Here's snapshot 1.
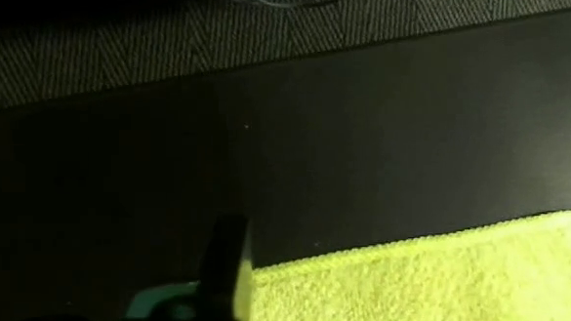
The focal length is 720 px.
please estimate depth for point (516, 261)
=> 277 mm
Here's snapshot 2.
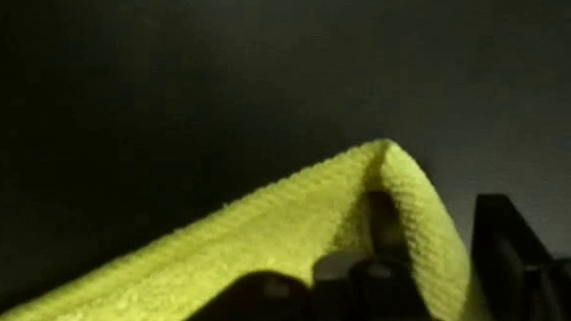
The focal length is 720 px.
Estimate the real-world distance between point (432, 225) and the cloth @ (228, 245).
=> 47 mm
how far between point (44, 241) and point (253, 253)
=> 48 mm
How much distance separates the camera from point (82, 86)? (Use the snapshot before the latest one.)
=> 928 mm
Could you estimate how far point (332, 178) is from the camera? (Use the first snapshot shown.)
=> 261 mm
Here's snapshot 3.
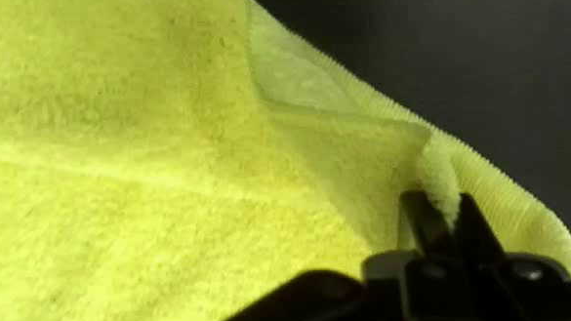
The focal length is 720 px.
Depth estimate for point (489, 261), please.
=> 134 mm
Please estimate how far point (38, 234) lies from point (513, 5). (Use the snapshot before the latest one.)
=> 134 mm
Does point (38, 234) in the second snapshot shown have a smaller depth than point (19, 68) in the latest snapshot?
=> Yes
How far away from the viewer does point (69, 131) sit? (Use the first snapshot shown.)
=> 237 mm
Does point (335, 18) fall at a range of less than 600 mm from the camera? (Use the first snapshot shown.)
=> No
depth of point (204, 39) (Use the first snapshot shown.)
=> 954 mm
